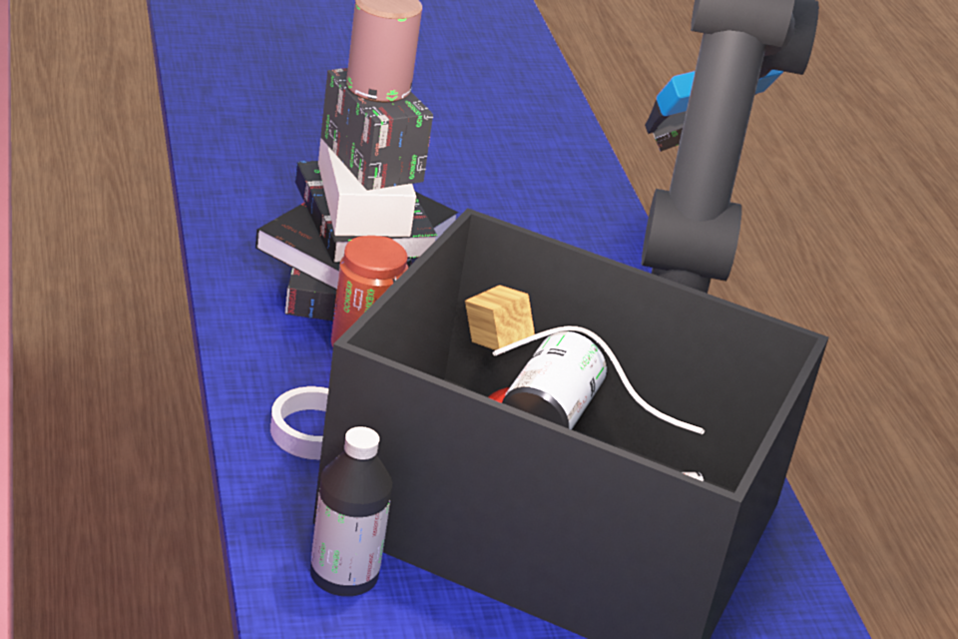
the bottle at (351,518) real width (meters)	0.06
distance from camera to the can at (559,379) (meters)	1.78
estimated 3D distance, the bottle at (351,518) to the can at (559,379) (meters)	0.27
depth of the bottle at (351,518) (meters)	1.64
